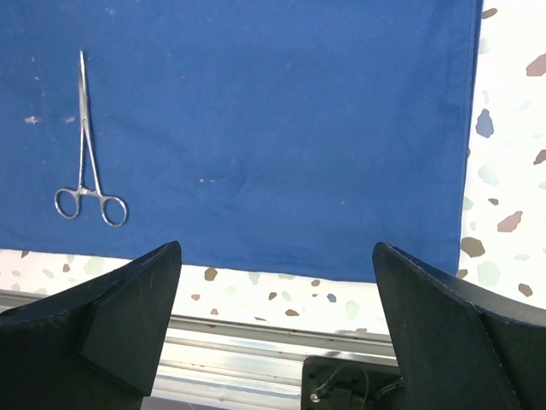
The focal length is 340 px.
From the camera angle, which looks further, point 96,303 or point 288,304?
point 288,304

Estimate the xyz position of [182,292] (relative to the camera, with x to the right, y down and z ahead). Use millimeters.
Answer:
(-99, 83, 340)

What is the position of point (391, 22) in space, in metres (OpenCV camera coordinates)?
(0.082, -0.139, 0.246)

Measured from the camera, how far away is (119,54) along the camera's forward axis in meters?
0.286

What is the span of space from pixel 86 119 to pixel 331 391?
344 millimetres

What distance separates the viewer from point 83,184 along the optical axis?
32.3 cm

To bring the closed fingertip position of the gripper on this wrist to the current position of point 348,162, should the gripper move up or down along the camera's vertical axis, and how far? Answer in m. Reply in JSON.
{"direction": "up", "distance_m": 0.057}

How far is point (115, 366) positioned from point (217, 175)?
219mm

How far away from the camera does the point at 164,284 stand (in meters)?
0.128

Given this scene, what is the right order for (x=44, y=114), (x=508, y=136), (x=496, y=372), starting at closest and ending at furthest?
(x=496, y=372)
(x=508, y=136)
(x=44, y=114)

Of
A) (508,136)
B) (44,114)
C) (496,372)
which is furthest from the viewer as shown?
(44,114)

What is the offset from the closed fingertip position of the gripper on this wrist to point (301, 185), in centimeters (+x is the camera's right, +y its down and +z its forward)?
(2.0, -3.9, 13.6)

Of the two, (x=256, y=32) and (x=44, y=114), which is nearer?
(x=256, y=32)

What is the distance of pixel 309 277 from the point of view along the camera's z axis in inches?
11.54

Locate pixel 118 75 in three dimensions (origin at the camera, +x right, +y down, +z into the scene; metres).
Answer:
(-0.141, -0.118, 0.290)

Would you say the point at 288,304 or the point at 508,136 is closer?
the point at 508,136

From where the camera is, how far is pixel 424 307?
98 mm

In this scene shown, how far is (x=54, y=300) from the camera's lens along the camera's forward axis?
8.4 centimetres

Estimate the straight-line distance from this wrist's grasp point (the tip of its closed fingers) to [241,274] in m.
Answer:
0.183

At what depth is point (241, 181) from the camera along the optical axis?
29.5 cm

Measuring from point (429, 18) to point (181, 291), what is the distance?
0.320m

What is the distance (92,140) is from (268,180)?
0.558ft

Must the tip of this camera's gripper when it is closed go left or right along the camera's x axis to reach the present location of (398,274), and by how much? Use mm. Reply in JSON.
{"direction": "right", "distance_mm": 43}

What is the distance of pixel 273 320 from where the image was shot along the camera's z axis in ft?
1.083

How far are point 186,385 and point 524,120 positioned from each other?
0.403 m

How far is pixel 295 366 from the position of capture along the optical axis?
33.6 cm

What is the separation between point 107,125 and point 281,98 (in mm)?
163
